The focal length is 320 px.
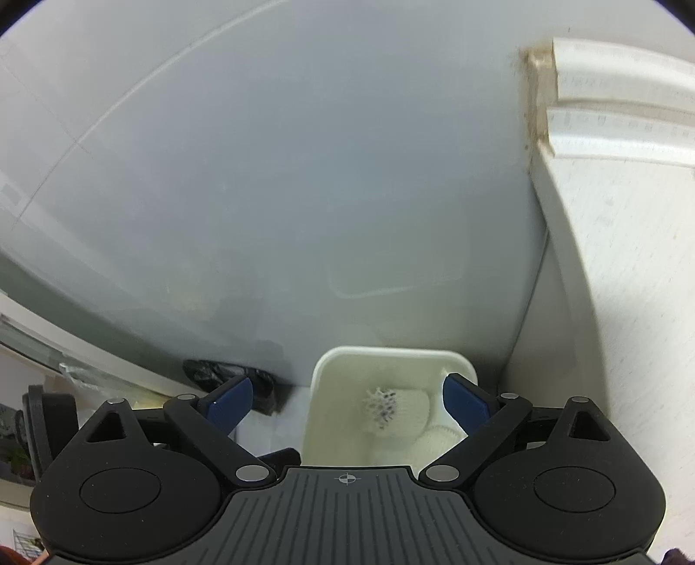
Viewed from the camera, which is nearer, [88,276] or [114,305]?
[88,276]

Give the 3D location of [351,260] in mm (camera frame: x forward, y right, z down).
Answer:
(326, 3, -39)

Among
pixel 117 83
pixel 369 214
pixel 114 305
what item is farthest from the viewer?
pixel 114 305

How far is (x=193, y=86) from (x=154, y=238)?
0.21 metres

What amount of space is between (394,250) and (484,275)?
0.330 ft

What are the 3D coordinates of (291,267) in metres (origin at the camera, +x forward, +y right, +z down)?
(0.350, -0.063, -0.035)

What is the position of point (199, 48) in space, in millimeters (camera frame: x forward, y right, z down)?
(135, -90, -150)

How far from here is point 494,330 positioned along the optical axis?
1.411 feet

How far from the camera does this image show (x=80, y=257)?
14.94 inches

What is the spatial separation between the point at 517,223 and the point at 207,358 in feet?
2.62

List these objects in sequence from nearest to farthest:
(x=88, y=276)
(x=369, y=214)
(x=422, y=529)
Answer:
(x=422, y=529) < (x=369, y=214) < (x=88, y=276)

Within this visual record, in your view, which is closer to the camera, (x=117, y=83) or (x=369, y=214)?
(x=117, y=83)

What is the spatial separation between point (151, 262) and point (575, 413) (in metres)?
0.45

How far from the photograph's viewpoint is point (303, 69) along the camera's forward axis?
6.02 inches

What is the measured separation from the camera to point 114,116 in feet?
0.57

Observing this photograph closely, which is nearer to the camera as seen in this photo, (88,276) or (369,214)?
(369,214)

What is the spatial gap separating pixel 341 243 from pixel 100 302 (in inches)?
23.01

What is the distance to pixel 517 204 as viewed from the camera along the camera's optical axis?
0.731 ft

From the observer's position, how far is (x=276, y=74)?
15.6 cm

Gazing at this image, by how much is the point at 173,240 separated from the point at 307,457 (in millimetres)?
315

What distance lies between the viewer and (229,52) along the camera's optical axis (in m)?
0.14

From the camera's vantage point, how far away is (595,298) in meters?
0.11

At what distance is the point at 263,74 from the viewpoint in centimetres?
15.6
